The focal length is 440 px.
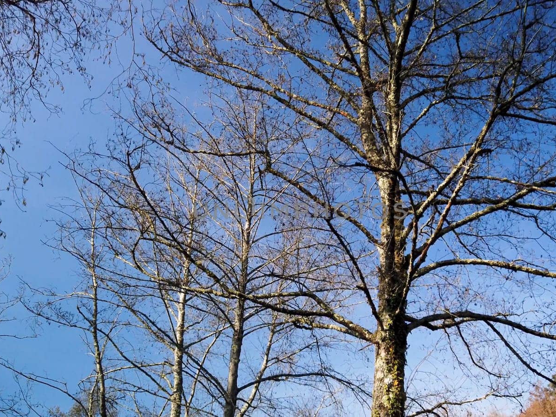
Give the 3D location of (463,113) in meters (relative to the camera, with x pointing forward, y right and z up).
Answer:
(5.14, 2.23, 1.14)

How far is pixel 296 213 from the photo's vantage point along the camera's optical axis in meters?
5.39

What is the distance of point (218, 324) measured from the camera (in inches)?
308

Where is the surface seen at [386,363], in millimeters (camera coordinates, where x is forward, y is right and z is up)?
(3899, 979, -1406)

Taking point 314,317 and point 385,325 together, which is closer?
point 385,325

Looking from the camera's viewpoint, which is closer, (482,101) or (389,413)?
(389,413)

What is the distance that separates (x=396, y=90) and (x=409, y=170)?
3.48 feet

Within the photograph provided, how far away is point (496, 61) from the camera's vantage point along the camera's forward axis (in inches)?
182

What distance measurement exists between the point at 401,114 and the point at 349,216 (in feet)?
3.79

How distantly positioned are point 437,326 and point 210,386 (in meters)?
2.76

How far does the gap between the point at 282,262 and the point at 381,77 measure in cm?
340

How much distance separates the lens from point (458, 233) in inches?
193

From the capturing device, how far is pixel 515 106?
15.2ft

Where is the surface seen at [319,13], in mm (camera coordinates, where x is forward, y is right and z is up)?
(5376, 521, 2410)

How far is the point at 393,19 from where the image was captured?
5446 mm

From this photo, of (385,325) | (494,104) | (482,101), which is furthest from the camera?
(482,101)

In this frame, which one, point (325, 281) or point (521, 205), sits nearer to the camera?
point (521, 205)

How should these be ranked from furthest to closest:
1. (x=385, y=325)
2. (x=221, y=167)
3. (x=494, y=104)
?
1. (x=221, y=167)
2. (x=385, y=325)
3. (x=494, y=104)

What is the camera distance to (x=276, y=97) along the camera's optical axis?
16.8ft

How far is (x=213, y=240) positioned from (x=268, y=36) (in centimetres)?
267

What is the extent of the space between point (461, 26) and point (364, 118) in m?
1.56

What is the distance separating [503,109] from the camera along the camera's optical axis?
3430 mm

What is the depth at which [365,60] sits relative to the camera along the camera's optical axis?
5718 mm
